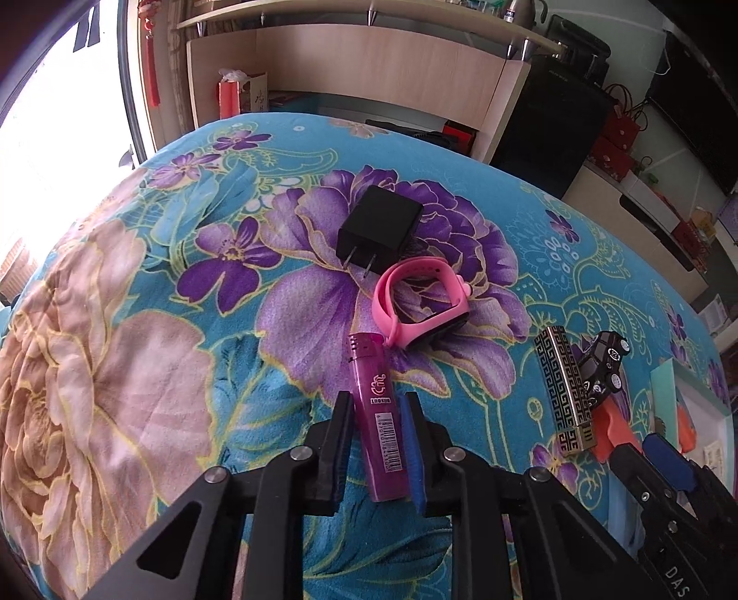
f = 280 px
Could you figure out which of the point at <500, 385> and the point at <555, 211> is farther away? point at <555, 211>
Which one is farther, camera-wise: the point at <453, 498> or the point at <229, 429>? point at <229, 429>
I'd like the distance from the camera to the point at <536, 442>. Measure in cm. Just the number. 13.0
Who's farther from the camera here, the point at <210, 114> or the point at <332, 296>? point at <210, 114>
